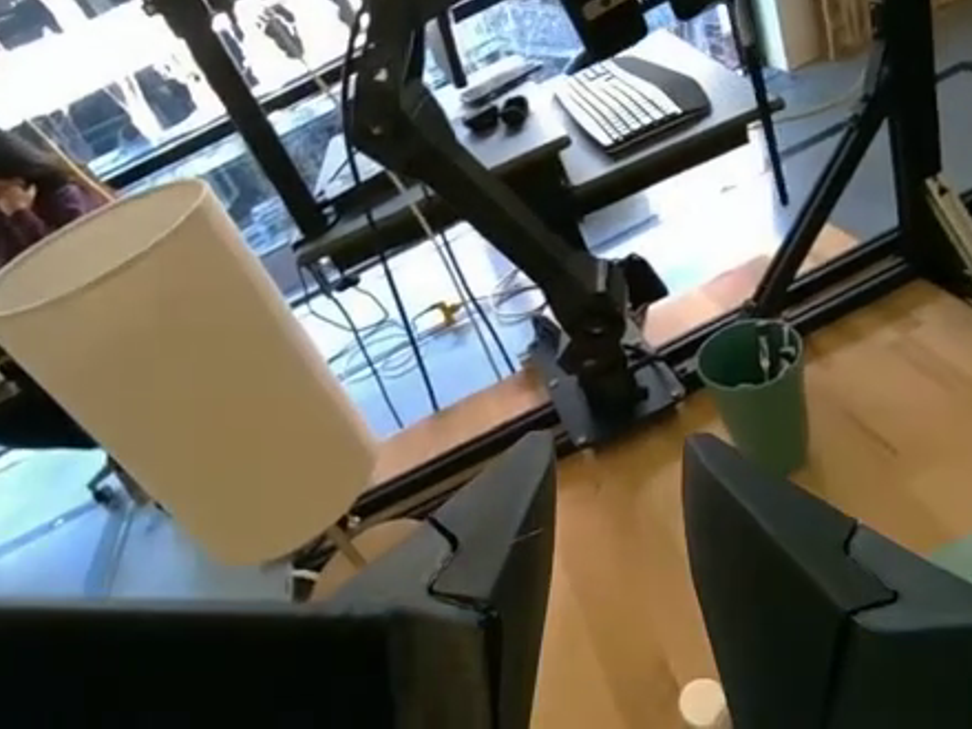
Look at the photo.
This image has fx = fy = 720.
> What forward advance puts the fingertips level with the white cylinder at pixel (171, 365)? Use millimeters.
305 millimeters
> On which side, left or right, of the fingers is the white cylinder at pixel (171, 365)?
left
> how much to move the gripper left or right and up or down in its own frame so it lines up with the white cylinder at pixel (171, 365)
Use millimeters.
left 242 millimeters and down 108 millimeters
